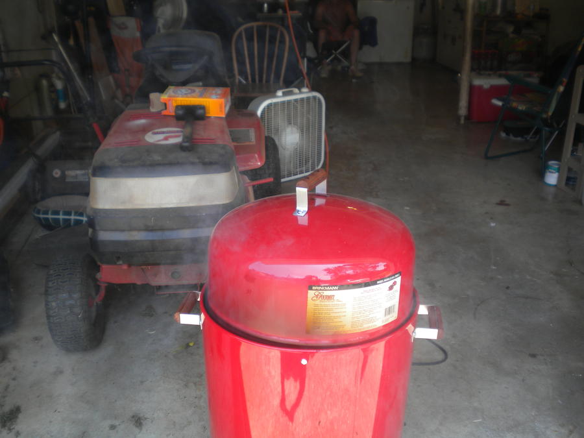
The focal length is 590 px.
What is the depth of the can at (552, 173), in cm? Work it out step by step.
Edges: (553, 160), (549, 185)
True size ≈ 15.8 cm
Size in the image = √((553 − 549)² + (185 − 160)²) = 25 px
Distance from the camera = focal length × true size / size in the image = 590 × 15.8 / 25 = 372.9 cm
